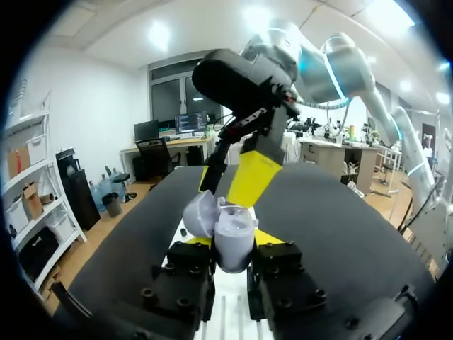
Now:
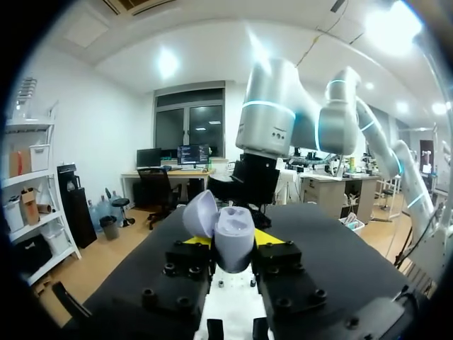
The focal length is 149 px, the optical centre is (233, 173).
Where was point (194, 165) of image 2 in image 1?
[192, 133]
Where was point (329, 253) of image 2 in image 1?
[328, 207]
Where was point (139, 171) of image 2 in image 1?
[137, 144]
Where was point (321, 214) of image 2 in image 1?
[320, 172]
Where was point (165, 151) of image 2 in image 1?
[162, 122]
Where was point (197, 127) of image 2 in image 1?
[193, 97]
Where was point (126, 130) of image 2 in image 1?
[122, 107]
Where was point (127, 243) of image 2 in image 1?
hidden
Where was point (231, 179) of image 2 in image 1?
moved
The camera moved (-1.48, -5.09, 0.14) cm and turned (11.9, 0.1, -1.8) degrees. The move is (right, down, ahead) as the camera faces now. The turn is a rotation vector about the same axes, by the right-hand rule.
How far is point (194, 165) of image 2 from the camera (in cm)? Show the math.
Match in image 1: (192, 133)
Lens distortion: small
With the camera's turn undone = (192, 133) rotated by (-11.9, -0.1, 1.8) degrees = (194, 164)
Disparity in y = 164 - 165 = -1 px, too small to triangulate
Depth ≈ 245.5 cm
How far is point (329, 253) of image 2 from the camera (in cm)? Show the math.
Match in image 1: (328, 207)
Lens distortion: too large to triangulate
Depth ≈ 28.5 cm
